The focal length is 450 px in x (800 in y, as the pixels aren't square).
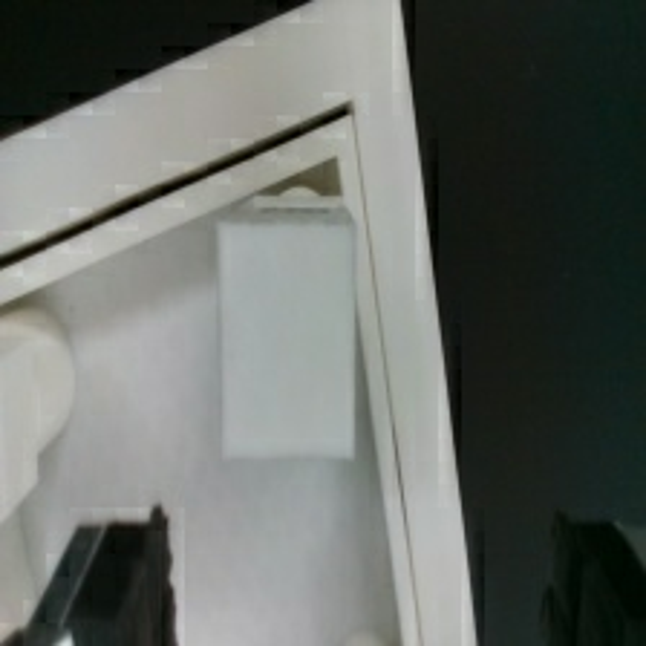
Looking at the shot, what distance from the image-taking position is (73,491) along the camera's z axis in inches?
7.76

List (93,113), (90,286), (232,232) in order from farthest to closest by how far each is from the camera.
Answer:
(90,286) → (93,113) → (232,232)

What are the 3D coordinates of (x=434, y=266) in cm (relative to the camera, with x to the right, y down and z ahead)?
(4.5, -1.2, 19.3)

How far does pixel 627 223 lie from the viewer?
193 mm

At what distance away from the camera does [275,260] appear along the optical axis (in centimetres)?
9.9

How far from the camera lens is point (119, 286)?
189 mm

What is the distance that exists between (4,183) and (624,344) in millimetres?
247

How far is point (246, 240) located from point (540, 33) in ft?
0.477

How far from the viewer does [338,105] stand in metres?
0.160

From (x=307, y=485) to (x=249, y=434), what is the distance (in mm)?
101

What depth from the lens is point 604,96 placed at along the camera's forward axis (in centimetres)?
18.8

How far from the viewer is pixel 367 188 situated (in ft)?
0.532

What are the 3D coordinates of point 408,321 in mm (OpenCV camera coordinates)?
(29, 1, 166)

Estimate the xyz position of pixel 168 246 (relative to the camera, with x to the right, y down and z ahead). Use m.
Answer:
(-0.066, -0.017, 0.188)

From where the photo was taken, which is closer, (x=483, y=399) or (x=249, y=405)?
(x=249, y=405)

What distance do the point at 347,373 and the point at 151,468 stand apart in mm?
128

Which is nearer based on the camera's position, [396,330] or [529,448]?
[396,330]

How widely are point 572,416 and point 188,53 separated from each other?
184 mm

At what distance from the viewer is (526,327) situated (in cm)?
19.6

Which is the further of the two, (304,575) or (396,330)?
(304,575)

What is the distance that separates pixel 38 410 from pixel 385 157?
141 millimetres

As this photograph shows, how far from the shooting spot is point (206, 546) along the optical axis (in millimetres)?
202

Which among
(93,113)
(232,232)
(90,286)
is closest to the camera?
(232,232)
